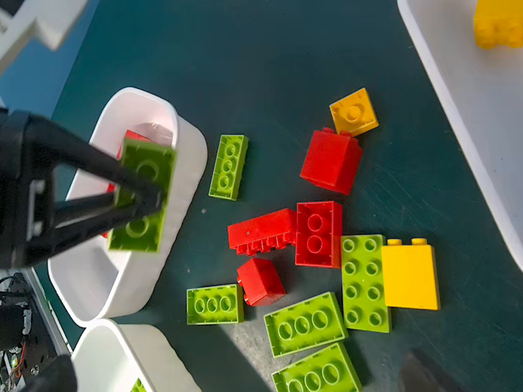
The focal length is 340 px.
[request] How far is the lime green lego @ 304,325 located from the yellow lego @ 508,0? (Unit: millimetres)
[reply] The yellow lego @ 508,0 lies at a distance from the lime green lego @ 304,325 of about 253mm.
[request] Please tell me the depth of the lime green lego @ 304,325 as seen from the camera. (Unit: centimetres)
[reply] The lime green lego @ 304,325 is at a depth of 27.4cm.
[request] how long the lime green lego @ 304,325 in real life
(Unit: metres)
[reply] In the real world, the longest dimension of the lime green lego @ 304,325 is about 0.064m.
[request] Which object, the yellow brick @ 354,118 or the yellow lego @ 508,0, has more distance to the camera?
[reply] In this photo, of the yellow brick @ 354,118 and the yellow lego @ 508,0, the more distant one is the yellow brick.
